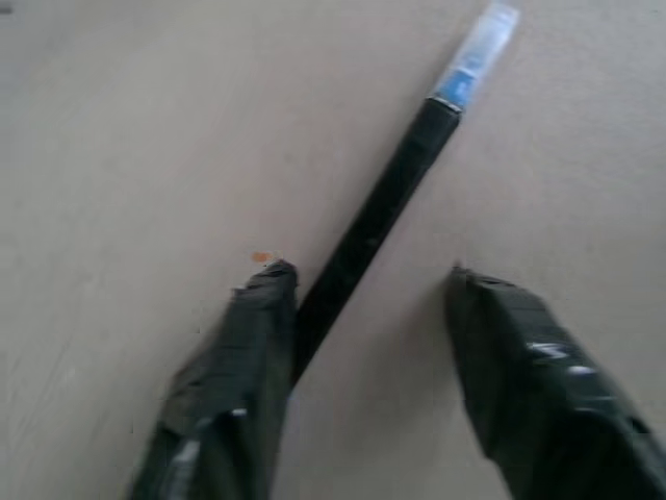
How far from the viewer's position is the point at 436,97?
0.11 m

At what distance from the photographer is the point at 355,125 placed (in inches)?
4.47

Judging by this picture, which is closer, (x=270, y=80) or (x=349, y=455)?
(x=349, y=455)

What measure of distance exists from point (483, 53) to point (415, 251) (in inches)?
2.36

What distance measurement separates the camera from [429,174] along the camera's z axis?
0.11 m

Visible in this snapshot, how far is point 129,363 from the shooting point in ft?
0.34

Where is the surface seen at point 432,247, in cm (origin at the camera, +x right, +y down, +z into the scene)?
(2.6, -0.1, 10.2)

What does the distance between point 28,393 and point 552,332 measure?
0.12 m

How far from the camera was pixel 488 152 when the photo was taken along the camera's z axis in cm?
10.7

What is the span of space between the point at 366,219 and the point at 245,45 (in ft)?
0.23

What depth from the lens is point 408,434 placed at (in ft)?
0.29

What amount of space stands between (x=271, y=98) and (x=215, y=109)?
17 millimetres

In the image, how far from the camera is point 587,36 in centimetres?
11.3

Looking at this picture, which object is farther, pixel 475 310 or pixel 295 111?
pixel 295 111

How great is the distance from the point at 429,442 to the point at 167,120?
0.368 ft

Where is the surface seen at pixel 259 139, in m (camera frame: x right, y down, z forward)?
(-0.020, -0.032, 0.116)

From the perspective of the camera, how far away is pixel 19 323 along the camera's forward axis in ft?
0.36

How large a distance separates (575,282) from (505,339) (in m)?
0.04

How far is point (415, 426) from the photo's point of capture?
0.09 metres

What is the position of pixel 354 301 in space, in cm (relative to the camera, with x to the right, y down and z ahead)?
(0.6, 1.3, 10.0)
